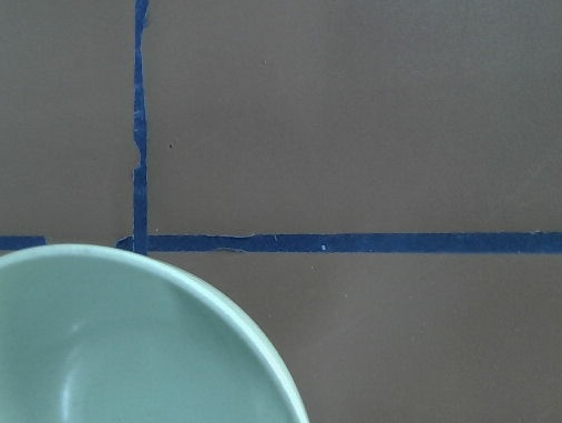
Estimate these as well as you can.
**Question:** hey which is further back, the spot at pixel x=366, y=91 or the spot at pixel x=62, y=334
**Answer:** spot at pixel x=366, y=91

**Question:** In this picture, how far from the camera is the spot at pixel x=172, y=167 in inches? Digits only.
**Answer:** 11.9

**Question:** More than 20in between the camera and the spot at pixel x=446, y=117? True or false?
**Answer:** False

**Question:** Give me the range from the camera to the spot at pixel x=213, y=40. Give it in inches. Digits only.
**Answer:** 11.6

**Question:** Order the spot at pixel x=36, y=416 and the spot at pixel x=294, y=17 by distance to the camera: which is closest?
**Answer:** spot at pixel x=36, y=416

